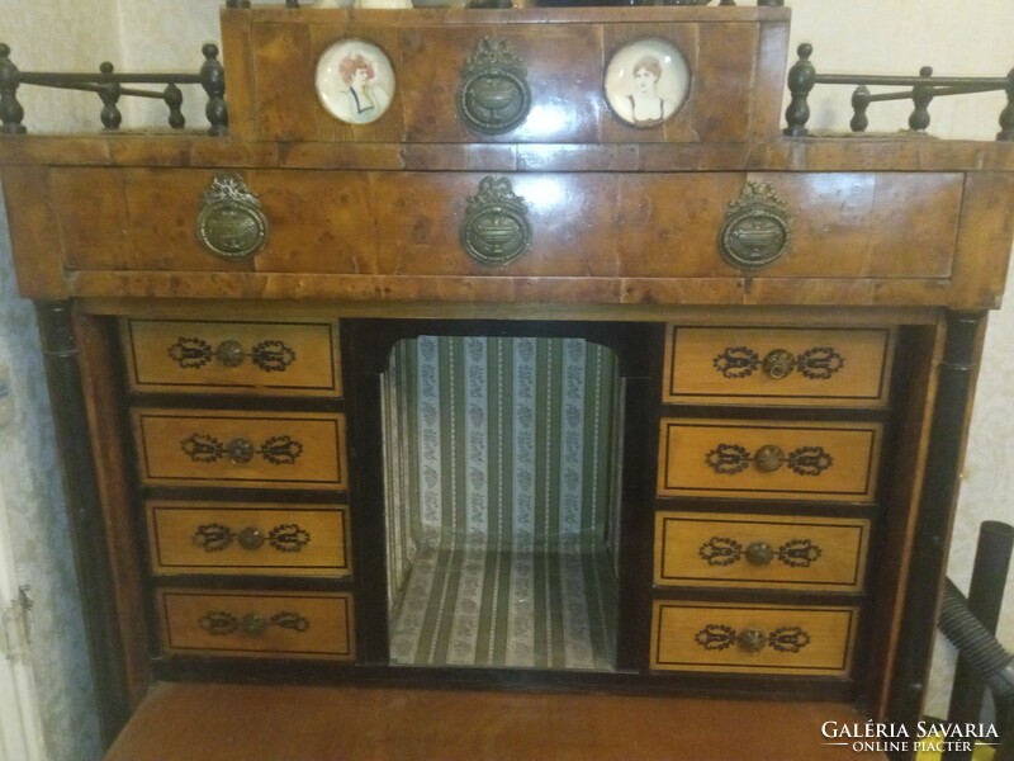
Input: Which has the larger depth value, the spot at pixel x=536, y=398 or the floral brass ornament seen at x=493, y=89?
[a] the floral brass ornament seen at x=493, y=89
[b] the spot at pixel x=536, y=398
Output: b
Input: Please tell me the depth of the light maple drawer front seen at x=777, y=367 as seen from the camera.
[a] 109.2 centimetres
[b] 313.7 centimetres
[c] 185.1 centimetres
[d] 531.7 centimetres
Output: a
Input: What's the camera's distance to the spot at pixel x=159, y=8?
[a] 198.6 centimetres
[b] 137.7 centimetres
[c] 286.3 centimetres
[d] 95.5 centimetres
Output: b
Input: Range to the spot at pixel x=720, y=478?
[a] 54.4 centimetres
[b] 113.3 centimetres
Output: b
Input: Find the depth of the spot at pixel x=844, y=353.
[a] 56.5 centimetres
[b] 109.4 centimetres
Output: b
